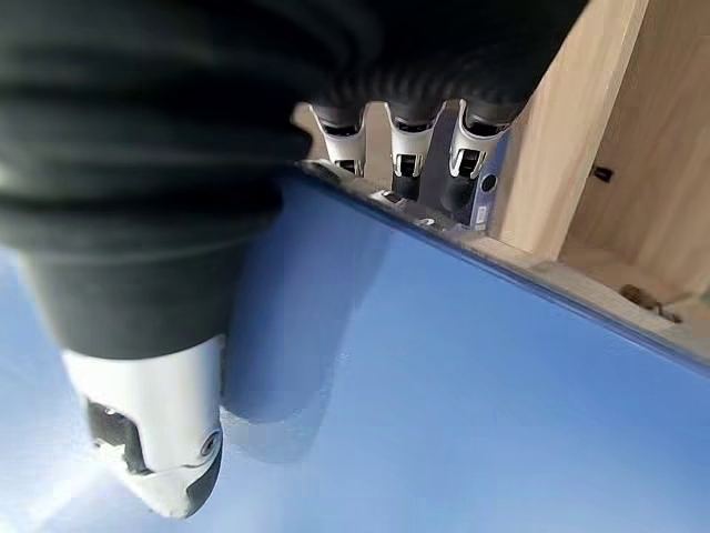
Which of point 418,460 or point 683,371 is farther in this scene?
point 418,460

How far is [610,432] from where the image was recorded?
8.8 centimetres

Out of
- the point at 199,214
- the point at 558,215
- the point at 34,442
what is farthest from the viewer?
the point at 558,215

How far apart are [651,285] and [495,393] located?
0.766m

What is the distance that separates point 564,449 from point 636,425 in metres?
0.022

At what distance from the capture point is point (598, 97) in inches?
13.30

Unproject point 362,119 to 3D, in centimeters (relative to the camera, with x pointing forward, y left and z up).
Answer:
(15.7, -1.0, 7.4)

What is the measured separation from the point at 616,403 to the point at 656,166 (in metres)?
0.768

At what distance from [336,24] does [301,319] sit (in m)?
0.070

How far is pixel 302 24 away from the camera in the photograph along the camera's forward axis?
0.052m

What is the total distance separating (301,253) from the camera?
0.094 metres

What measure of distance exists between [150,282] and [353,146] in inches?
4.54

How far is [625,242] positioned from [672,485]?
0.809 m

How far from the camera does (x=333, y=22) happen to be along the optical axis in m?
0.053

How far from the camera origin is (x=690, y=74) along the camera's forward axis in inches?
21.10

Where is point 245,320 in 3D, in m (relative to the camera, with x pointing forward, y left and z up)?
(0.106, 0.029, -0.011)

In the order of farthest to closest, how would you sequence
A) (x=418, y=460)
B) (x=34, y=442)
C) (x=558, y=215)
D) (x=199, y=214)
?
1. (x=558, y=215)
2. (x=34, y=442)
3. (x=418, y=460)
4. (x=199, y=214)

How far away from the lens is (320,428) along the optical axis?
0.112 metres

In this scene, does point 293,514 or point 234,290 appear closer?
point 234,290

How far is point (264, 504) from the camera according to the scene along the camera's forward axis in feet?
0.425

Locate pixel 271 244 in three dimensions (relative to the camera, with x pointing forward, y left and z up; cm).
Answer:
(9.6, 1.9, 1.1)

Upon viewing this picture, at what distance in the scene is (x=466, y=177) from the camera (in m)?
0.152

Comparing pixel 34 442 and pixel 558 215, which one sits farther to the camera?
pixel 558 215
